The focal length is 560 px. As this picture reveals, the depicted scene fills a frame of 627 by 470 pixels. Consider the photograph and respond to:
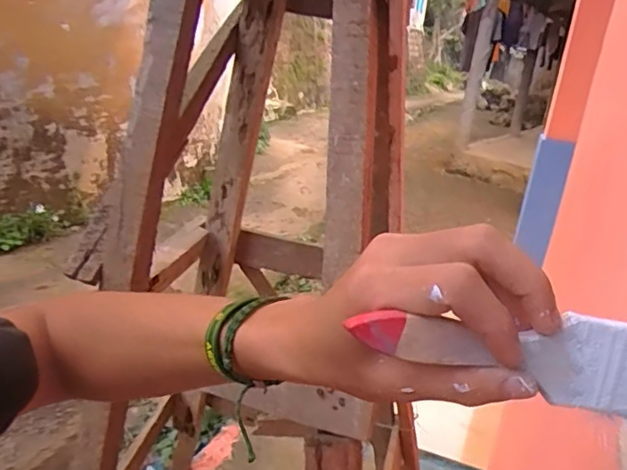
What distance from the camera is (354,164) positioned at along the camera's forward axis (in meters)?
0.540

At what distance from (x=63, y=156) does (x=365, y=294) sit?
9.007 ft

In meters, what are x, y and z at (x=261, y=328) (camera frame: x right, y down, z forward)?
(-0.030, 0.055, 0.325)

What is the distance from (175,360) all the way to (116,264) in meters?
0.296

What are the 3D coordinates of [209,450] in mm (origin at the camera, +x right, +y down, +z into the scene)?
(-251, 526, 1365)

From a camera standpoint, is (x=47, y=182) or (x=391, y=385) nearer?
(x=391, y=385)

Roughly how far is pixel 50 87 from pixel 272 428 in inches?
82.49

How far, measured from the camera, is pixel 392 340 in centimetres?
23.5

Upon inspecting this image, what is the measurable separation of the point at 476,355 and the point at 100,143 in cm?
281.1

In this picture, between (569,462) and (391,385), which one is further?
(569,462)

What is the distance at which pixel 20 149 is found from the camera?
2.559 metres

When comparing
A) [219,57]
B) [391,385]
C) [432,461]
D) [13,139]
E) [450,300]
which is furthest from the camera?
[13,139]

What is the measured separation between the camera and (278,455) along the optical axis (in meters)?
1.329

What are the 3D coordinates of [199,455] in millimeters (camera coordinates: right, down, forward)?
(-275, 532, 1355)

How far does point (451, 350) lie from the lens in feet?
0.789

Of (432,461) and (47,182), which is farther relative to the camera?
(47,182)

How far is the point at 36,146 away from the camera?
8.531ft

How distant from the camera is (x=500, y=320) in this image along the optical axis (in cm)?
22.8

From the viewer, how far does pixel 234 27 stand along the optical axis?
2.660 feet

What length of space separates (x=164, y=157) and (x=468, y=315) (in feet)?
1.511

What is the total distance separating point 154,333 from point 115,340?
3.3 centimetres

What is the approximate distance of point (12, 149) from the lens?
2525mm

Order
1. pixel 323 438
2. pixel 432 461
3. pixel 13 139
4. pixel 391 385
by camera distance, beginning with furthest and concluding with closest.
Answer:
pixel 13 139 > pixel 432 461 > pixel 323 438 > pixel 391 385
